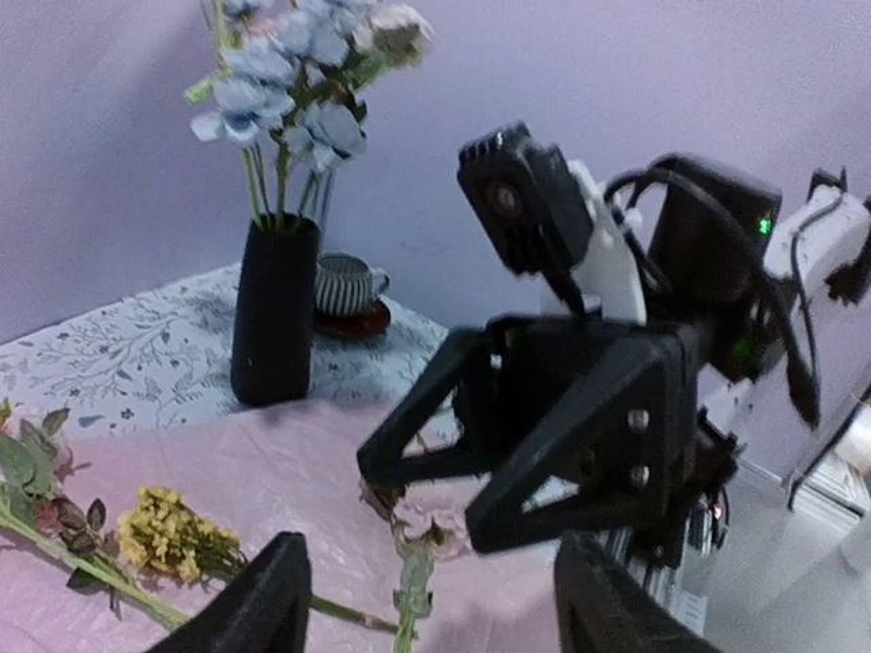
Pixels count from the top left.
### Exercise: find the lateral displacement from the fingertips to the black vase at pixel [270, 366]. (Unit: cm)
left: 17.7

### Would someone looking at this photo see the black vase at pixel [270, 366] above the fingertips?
yes

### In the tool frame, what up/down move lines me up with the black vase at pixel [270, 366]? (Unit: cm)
down: 16.5

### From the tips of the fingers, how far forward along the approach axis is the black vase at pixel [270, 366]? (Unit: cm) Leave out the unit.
35.1

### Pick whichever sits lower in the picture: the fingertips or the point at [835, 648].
the point at [835, 648]

